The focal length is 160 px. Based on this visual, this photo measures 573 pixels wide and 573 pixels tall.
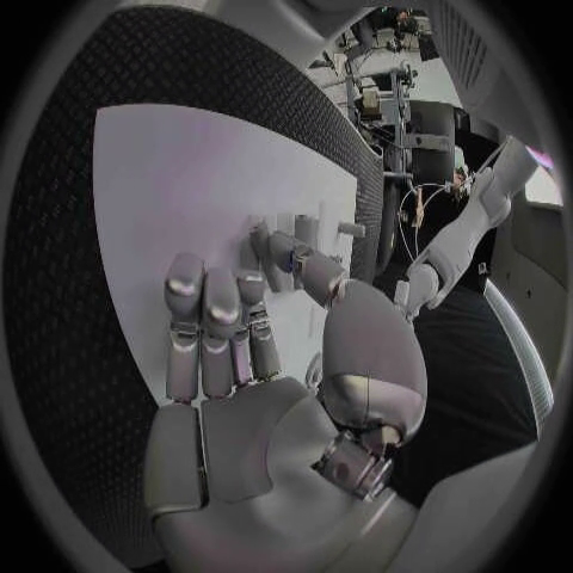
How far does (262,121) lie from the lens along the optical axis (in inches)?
4.67

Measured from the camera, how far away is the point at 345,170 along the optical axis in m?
0.26

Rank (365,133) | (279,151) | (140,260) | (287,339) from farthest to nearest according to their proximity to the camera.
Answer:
(365,133), (287,339), (279,151), (140,260)

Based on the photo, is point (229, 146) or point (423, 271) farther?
point (423, 271)

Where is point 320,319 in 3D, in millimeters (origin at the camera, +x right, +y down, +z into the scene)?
(65, 50, 279)

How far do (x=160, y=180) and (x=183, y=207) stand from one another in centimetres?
2.2

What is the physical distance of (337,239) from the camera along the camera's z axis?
264 millimetres

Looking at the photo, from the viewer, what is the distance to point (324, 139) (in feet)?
0.63

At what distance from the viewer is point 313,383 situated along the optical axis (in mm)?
299

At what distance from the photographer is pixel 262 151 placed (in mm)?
127

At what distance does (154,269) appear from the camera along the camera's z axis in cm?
8.5

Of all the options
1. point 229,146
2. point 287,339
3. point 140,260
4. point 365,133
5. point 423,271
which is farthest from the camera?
point 365,133

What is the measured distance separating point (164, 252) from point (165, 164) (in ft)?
0.15

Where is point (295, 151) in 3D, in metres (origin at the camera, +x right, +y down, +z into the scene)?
(0.013, -0.119, 0.156)

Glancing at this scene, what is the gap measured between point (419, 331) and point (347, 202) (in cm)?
159.9

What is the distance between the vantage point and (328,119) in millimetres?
193

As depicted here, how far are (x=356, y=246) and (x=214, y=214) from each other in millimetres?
350

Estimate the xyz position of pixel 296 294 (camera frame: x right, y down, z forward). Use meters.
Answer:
(0.017, 0.011, 0.209)

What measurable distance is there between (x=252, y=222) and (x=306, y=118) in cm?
13.3

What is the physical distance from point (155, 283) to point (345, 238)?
0.998 ft

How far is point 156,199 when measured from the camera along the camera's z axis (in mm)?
78

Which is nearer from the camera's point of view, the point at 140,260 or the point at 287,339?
the point at 140,260
